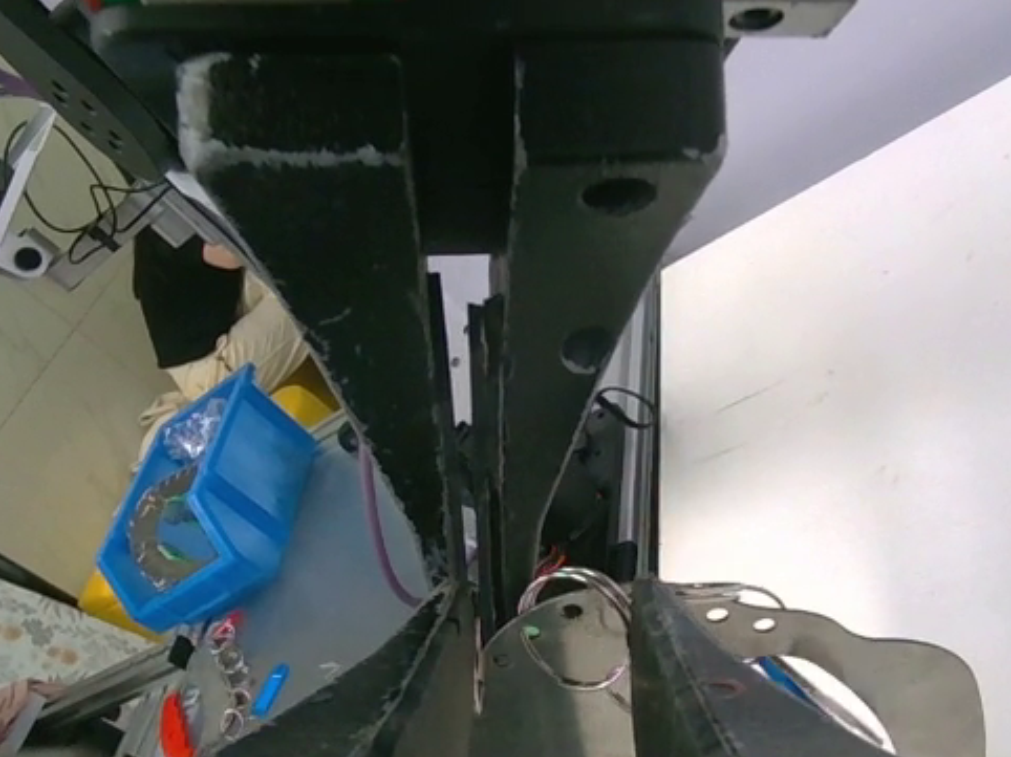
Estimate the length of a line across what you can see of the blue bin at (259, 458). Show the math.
Real size ≈ 25.4 cm
Edges: (154, 628), (269, 399)
Size in the image = √((269 - 154)² + (628 - 399)²) = 256 px
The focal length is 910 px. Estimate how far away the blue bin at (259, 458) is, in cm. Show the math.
Depth = focal length · real size / size in the image = 910 · 25.4 / 256 = 90.3 cm
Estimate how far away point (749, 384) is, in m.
0.60
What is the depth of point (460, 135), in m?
0.10
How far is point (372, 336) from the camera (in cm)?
11.9
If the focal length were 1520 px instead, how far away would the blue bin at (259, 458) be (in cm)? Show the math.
Depth = focal length · real size / size in the image = 1520 · 25.4 / 256 = 150.8 cm
